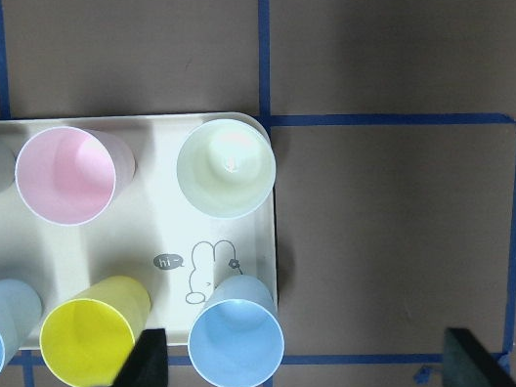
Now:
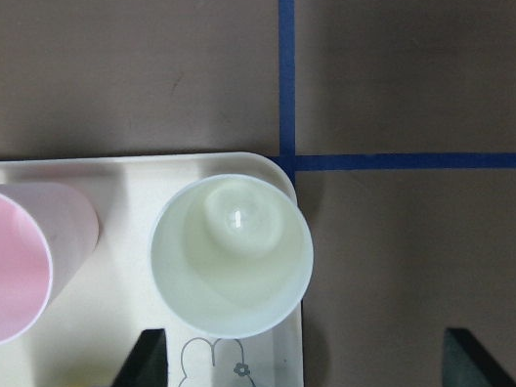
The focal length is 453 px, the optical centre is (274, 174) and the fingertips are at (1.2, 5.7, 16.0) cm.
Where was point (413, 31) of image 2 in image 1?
[353, 28]
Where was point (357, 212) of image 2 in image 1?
[313, 155]
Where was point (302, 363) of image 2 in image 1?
[275, 258]
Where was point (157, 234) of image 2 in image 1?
[179, 159]
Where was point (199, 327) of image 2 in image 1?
[206, 215]
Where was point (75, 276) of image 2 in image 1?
[119, 197]
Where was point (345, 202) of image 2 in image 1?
[305, 148]
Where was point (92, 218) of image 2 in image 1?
[130, 158]
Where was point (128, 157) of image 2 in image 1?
[155, 115]
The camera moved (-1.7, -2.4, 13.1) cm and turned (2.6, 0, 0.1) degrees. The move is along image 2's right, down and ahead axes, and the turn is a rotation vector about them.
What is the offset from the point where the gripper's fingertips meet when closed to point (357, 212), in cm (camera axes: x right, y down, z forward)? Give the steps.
In image 1: (313, 155)
Lens distortion: small
Corrected for the turn = (313, 155) rotated by (-2.6, 0, -0.1) degrees = (313, 175)
Disparity in x = 313 - 357 = -44 px
Pixels from centre = 313 - 274 = 39 px
Depth = (focal length × move right - pixels from centre × move ahead) / disparity = (453 × (-1.7) - 39 × 13.1) / (-44) = (-770.1 - 510.9) / (-44) = -1281 / (-44) = 29.1 cm
Right of the camera = (x - centre x) × depth / focal length = (357 - 274) × 29.1 / 453 = 5.3 cm
Down from the camera = (y - centre y) × depth / focal length = (212 - 174) × 29.1 / 453 = 2.4 cm
From the fingertips = (right, down, depth) - fingertips = (5.3, 2.4, 29.1) - (1.2, 5.7, 16.0) = (4.1, -3.3, 13.1) cm
Would closing now pinch that exact spot? no
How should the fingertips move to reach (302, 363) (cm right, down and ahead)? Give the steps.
In image 1: (275, 258)
Lens distortion: small
Corrected for the turn = (275, 258) rotated by (-2.6, 0, -0.1) degrees = (275, 279)
Disparity in y = 279 - 363 = -84 px
Pixels from centre = 279 - 174 = 105 px
Depth = (focal length × move down - pixels from centre × move ahead) / disparity = (453 × (-2.4) - 105 × 13.1) / (-84) = (-1087.2 - 1375.5) / (-84) = -2462.7 / (-84) = 29.3 cm
Right of the camera = (x - centre x) × depth / focal length = (302 - 274) × 29.3 / 453 = 1.8 cm
Down from the camera = (y - centre y) × depth / focal length = (363 - 174) × 29.3 / 453 = 12.2 cm
From the fingertips = (right, down, depth) - fingertips = (1.8, 12.2, 29.3) - (1.2, 5.7, 16.0) = (0.6, 6.5, 13.3) cm
Would closing now pinch that exact spot? no
